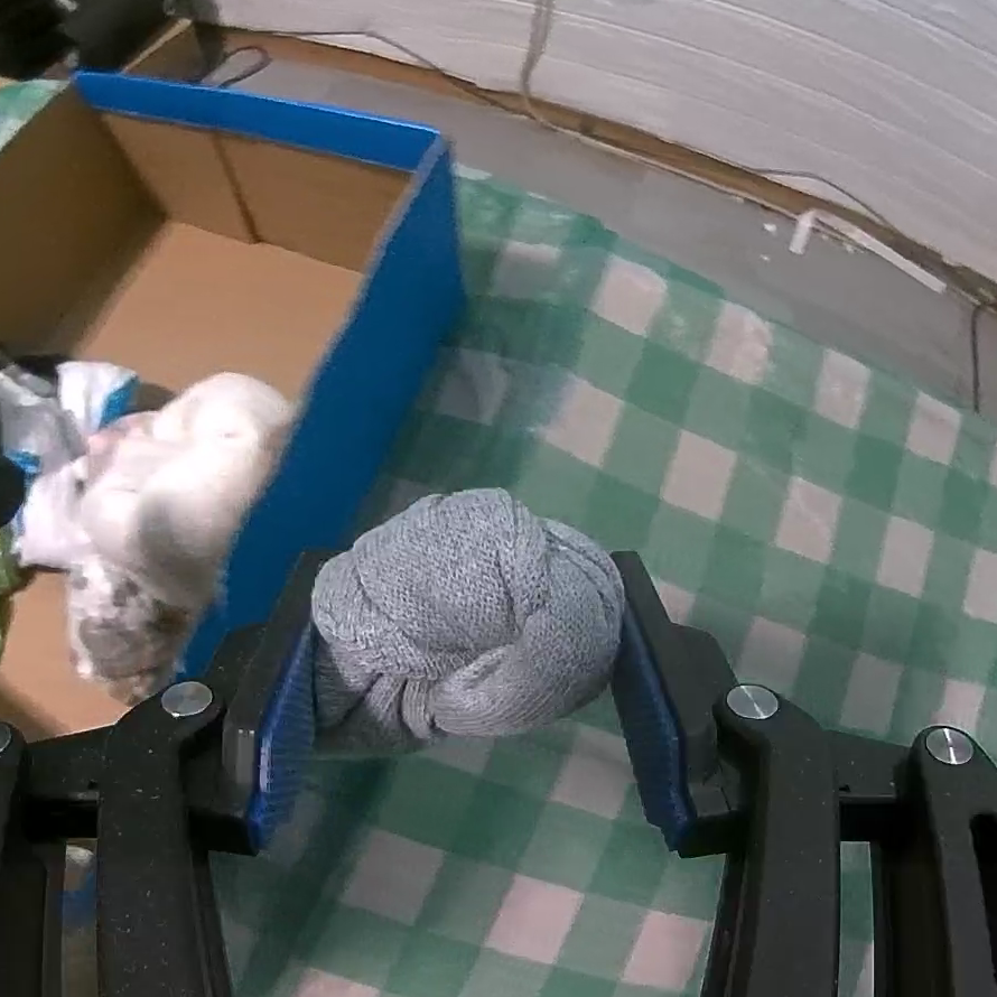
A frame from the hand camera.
The grey rag near (471, 614) and the box near (165, 230) sit about 0.363 meters from each other.
Of the grey rag and the box near (165, 230), the one with the larger depth is the box.
The grey rag has a width of 0.044 meters.
